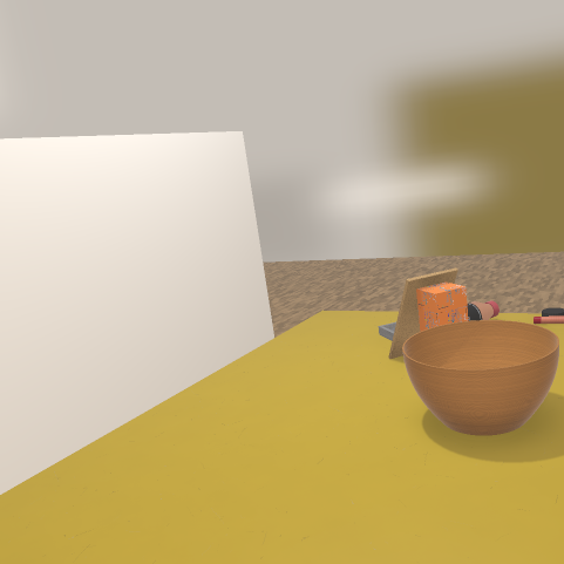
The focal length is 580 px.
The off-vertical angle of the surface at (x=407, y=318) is 29 degrees.
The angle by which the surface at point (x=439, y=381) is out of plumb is 7 degrees.
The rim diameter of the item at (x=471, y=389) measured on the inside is 17.6 cm.
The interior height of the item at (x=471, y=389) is 9.1 cm.
